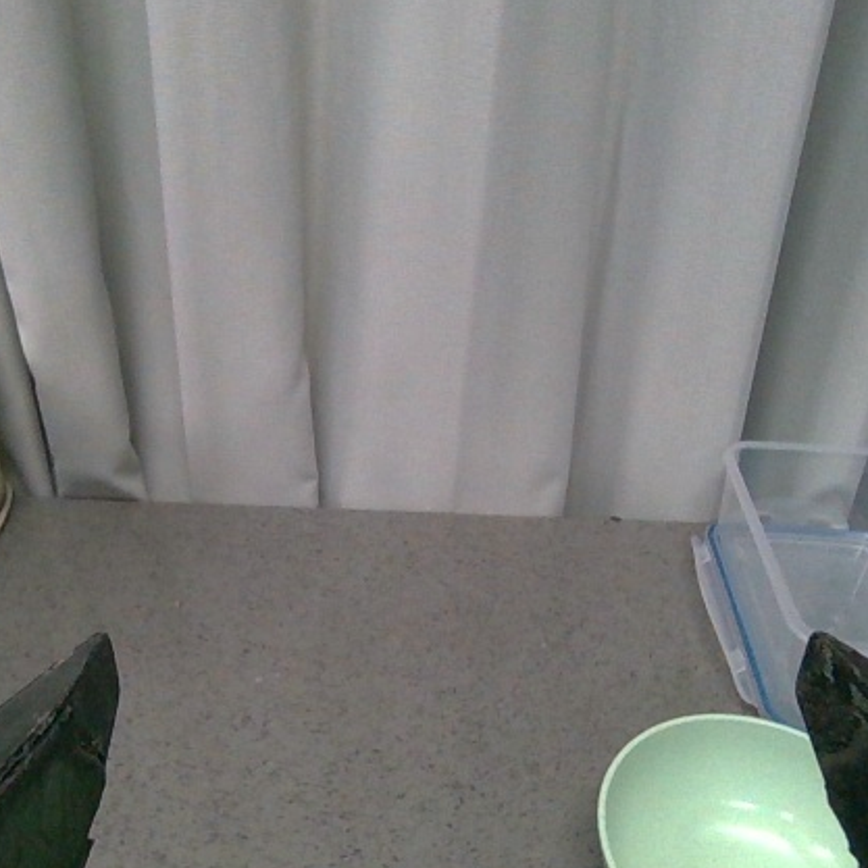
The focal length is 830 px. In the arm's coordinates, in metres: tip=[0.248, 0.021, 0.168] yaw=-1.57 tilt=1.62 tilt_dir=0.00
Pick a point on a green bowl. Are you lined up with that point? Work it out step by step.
Green bowl: at (731, 862)
Going straight down, the gripper lands: below the picture
Gap right in the picture ≈ 0.151 m
Gap up in the picture ≈ 0.177 m
Picture right, in the arm's axes = (cos(yaw), sin(yaw)) = (cos(-1.57), sin(-1.57)) = (0.001, -1.000)
Picture up, in the arm's axes = (-sin(yaw), cos(yaw)) = (1.000, 0.001)
Move = gap right * picture right + gap up * picture up = 0.151 * (0.001, -1.000) + 0.177 * (1.000, 0.001) = (0.177, -0.151) m
New position = tip + move = (0.248, 0.021) + (0.177, -0.151) = (0.425, -0.130) m
Distance to move = sqrt(0.177^2 + (-0.151)^2) = 0.233 m
Lined up (within 0.02 m)? 0.233 >= 0.02, so no
